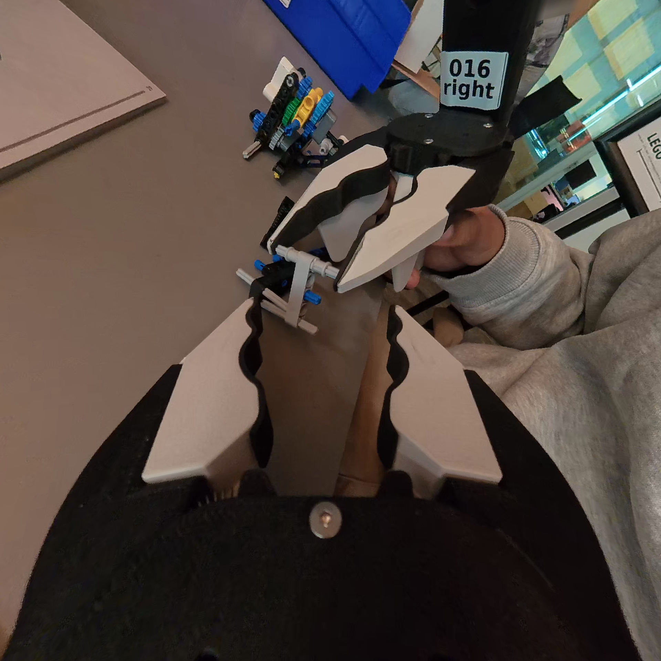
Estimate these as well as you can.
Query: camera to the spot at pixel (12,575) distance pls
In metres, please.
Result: approx. 0.078 metres
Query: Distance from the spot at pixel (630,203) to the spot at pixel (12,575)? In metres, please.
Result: approx. 0.842 metres
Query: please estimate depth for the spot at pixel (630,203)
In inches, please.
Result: approx. 20.4 inches
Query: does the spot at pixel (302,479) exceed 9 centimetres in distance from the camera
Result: yep
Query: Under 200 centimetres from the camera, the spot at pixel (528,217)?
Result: nope
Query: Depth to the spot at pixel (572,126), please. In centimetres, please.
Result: approx. 381.2 centimetres
